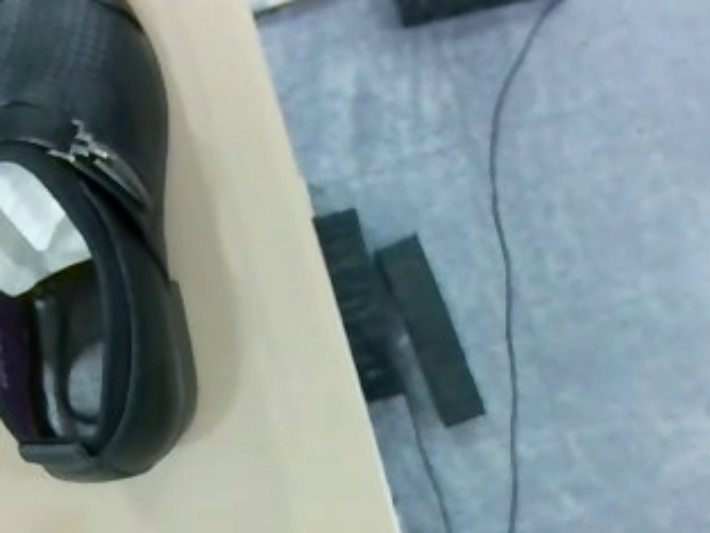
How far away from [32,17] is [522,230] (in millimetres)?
998

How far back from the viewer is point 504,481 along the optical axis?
1223 mm

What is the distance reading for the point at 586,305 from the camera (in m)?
1.228

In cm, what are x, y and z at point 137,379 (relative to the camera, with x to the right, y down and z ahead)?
(-7.9, 4.0, 29.0)

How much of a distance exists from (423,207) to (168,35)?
0.910 m

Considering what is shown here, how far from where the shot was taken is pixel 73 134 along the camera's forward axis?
293 mm

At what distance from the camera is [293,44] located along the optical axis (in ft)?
4.238

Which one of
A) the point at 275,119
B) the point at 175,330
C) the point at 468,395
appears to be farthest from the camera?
the point at 468,395

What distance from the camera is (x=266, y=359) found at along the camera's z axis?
360 mm

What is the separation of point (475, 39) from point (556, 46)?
0.129 meters

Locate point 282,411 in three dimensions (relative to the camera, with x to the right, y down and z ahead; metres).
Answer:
(-0.032, 0.064, 0.359)

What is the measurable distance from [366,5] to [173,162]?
994 millimetres

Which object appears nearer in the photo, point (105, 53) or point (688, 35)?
point (105, 53)

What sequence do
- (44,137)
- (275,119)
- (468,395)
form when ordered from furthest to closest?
(468,395), (275,119), (44,137)

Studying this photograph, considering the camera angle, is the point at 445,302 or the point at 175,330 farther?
the point at 445,302

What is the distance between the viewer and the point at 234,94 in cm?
36.7

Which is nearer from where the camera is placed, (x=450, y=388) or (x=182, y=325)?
(x=182, y=325)

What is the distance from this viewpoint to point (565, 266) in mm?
1235

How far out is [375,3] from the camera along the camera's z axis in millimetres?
1283

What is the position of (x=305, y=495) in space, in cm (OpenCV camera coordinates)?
(-2.2, 10.1, 35.6)

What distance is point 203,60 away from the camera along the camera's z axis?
36.9cm

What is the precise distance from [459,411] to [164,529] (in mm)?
882

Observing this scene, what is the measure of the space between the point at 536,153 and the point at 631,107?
0.174m
